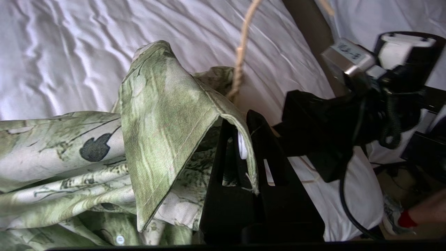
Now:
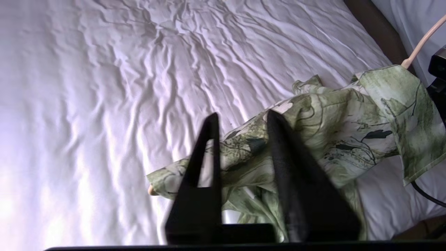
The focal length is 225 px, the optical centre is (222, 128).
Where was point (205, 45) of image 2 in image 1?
[60, 19]
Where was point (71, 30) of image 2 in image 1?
out of view
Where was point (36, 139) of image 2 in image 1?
out of view
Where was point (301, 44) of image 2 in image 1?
[212, 32]
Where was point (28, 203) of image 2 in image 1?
out of view
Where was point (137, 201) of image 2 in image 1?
out of view
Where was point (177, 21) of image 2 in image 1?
out of view
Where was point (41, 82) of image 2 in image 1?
out of view
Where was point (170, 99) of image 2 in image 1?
out of view
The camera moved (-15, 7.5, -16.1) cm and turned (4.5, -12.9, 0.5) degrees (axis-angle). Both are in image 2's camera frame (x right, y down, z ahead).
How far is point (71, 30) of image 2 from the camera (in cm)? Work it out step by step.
Same point in image 1: out of view, so can't triangulate
Estimated depth ≈ 59.1 cm
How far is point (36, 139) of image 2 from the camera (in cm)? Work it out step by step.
Same point in image 1: out of view, so can't triangulate
Estimated depth ≈ 45.7 cm
